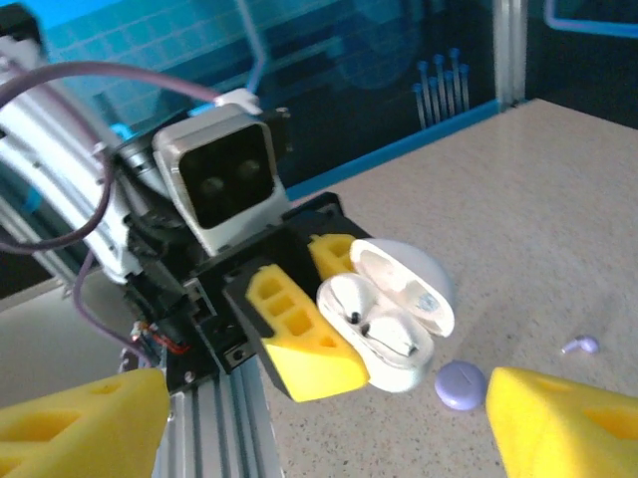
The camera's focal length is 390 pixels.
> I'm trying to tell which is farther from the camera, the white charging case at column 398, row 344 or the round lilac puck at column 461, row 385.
round lilac puck
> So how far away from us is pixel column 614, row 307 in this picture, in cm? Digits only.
41.8
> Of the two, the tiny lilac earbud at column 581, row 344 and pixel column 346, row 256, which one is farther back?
tiny lilac earbud at column 581, row 344
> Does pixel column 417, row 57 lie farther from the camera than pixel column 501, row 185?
yes
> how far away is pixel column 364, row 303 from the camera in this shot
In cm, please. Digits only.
13.9
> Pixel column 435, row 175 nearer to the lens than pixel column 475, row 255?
no
